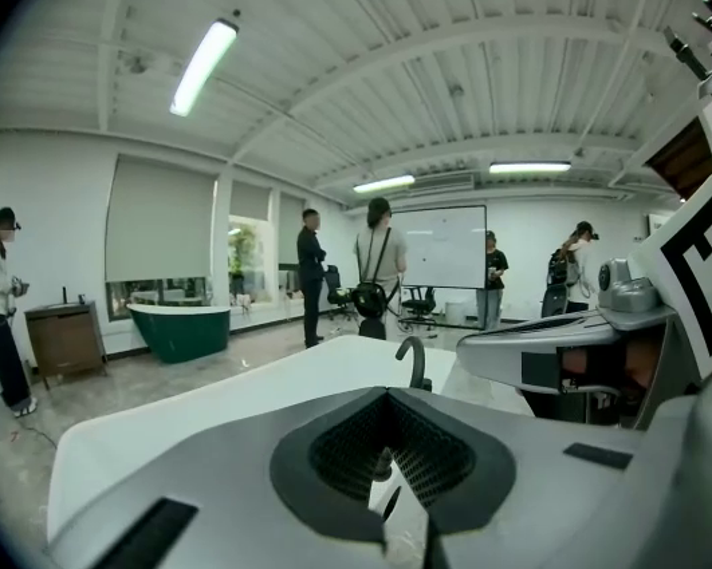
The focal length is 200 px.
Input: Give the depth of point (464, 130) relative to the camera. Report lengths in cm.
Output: Point (464, 130) sits about 202.4 cm away.
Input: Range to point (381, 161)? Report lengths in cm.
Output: 297.2 cm.
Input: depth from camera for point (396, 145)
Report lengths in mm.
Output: The camera is 2605 mm from point (396, 145).
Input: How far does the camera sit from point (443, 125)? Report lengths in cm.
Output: Depth: 201.2 cm.
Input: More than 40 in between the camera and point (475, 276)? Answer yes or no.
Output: yes
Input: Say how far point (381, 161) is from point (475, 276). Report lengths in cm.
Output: Somewhere around 236.9 cm.
